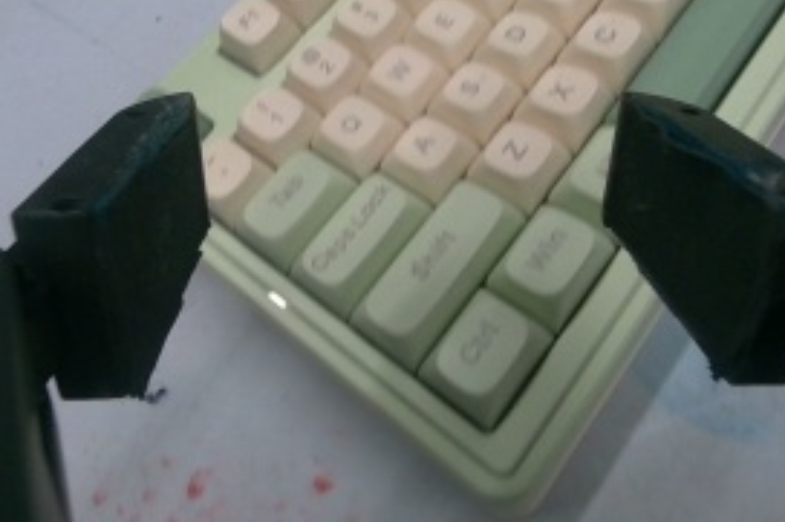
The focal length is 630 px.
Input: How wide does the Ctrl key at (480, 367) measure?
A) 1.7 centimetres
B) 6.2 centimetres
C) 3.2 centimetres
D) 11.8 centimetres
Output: A) 1.7 centimetres
